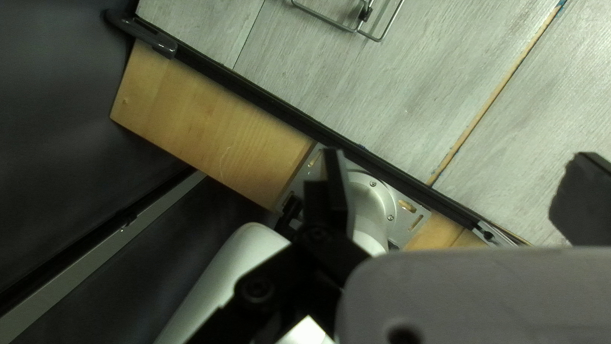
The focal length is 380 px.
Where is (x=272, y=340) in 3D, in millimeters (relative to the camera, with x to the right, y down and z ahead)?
(-8, 43, 97)

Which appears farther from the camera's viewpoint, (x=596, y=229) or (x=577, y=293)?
(x=596, y=229)

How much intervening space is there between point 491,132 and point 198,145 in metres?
0.403

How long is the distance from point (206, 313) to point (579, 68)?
48.4 centimetres

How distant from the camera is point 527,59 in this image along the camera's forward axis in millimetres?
455

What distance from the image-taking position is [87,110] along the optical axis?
51.5cm

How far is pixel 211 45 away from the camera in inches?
20.17

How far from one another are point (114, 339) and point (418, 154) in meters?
0.480

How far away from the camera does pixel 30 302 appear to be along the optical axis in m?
0.475

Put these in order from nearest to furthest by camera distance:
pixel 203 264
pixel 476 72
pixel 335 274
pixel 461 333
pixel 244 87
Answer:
pixel 461 333 < pixel 335 274 < pixel 476 72 < pixel 244 87 < pixel 203 264

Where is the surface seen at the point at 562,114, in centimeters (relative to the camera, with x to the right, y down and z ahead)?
(31.2, -7.0, 46.7)

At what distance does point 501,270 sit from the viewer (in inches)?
3.02

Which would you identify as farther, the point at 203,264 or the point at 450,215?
the point at 203,264

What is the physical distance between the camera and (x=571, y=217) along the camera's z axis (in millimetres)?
143

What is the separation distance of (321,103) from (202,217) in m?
0.440

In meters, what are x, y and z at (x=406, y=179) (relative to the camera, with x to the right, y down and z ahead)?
(0.137, 0.010, 0.517)

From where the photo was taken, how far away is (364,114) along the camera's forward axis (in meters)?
0.507

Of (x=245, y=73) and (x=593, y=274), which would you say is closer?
(x=593, y=274)

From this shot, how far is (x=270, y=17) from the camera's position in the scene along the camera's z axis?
19.24 inches

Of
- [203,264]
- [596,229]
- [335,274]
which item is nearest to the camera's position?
[335,274]

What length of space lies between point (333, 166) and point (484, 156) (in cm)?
43.1

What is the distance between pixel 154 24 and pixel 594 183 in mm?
535

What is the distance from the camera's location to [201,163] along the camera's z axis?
0.570 m
